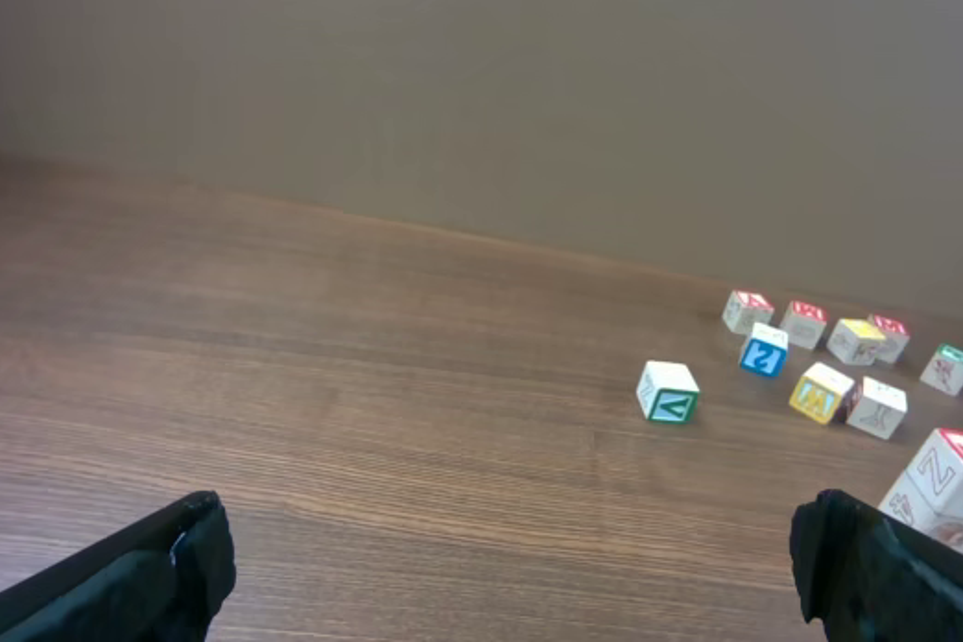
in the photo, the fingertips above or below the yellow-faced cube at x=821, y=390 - below
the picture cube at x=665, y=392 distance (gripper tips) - 31 centimeters
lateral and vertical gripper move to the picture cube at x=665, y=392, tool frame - 9 centimeters right; 15 centimeters down
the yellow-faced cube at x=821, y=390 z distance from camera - 43 centimeters
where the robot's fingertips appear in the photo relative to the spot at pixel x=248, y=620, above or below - above
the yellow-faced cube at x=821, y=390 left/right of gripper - right
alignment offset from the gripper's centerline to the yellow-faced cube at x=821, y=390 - 22 centimeters right; 17 centimeters down
